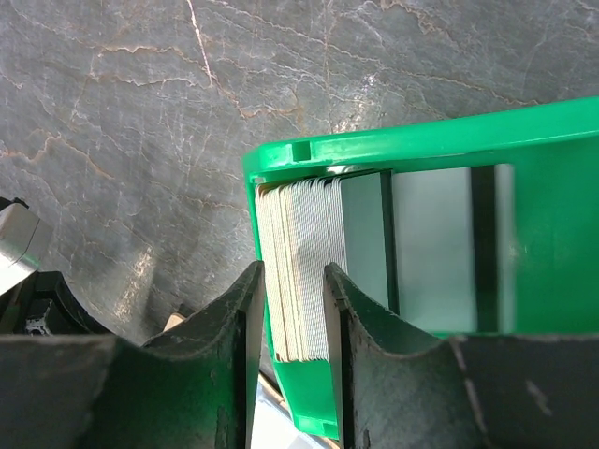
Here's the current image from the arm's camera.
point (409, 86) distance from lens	0.183 metres
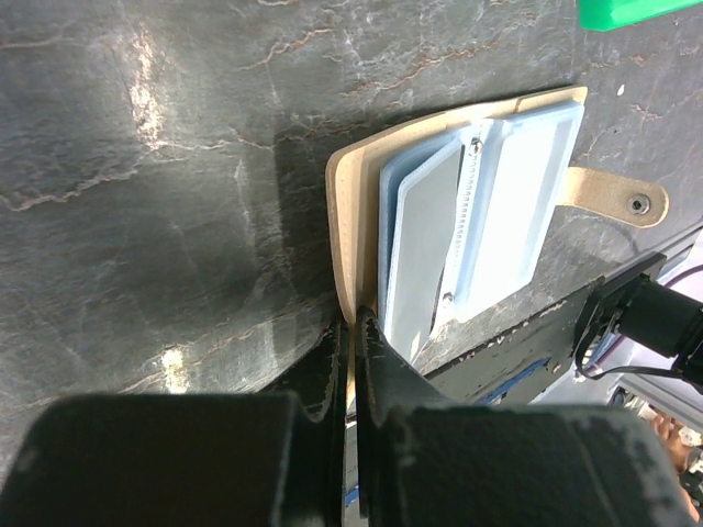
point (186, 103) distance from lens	0.092 metres
